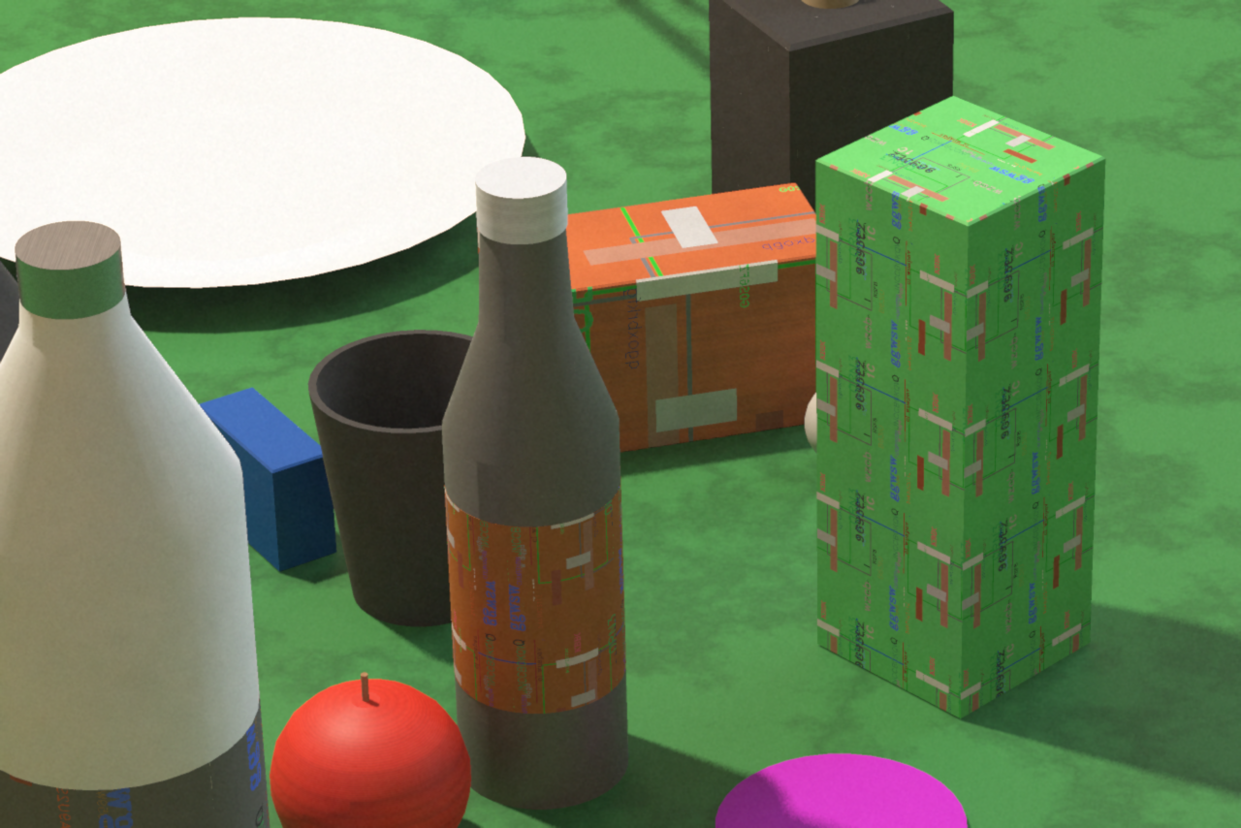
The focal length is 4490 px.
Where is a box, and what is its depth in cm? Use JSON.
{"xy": [277, 480], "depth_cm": 168.5}
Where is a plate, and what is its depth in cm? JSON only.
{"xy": [249, 145], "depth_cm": 201.3}
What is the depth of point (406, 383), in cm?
168.6
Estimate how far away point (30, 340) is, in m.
1.271
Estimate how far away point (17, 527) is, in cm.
127.2
